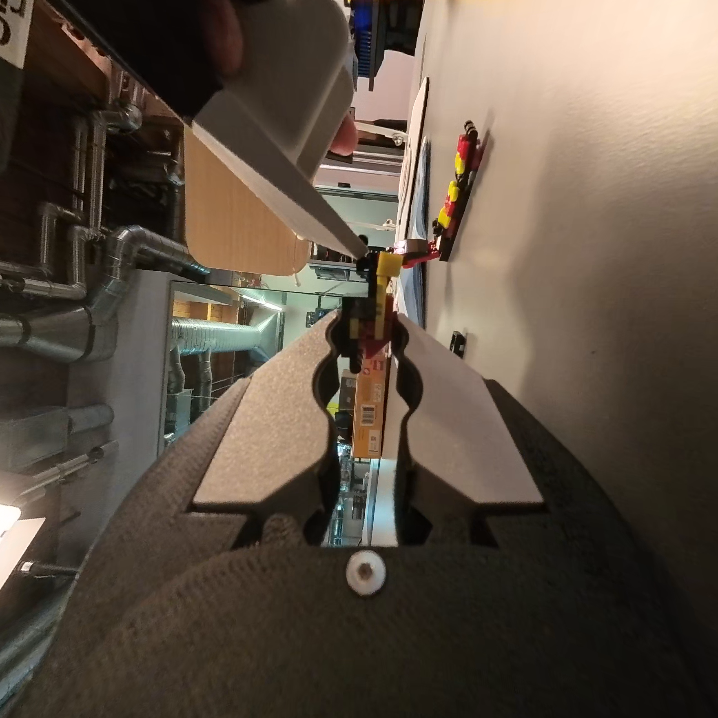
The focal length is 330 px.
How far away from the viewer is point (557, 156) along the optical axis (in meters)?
0.100

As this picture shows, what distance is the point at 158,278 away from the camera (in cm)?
281.9

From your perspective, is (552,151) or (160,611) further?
(552,151)

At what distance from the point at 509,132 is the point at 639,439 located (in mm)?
139

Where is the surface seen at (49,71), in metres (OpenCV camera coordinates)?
(-2.062, -1.931, 2.214)

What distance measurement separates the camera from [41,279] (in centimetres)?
234.8

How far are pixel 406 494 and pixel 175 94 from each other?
0.123 meters

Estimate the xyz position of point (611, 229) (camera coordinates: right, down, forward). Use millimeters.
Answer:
(61, -31, 75)

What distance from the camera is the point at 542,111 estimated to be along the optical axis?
11.2cm

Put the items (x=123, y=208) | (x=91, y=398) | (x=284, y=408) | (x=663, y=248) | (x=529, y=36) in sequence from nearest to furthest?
(x=663, y=248)
(x=284, y=408)
(x=529, y=36)
(x=91, y=398)
(x=123, y=208)

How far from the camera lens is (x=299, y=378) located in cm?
9.6

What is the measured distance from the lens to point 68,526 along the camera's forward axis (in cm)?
291.4

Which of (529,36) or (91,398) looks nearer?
(529,36)

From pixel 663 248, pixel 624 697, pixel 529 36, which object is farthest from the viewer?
pixel 529 36

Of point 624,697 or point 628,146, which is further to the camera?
point 628,146

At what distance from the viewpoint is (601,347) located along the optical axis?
76 mm

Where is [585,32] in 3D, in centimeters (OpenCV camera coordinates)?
(6.7, -9.6, 9.1)

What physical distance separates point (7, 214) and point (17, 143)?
0.471 meters

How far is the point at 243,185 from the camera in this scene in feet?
1.731

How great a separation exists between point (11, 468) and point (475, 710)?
2.962 m

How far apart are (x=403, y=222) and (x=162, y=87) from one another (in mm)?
441

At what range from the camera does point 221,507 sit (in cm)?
6.5

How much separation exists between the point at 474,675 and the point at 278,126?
0.137m
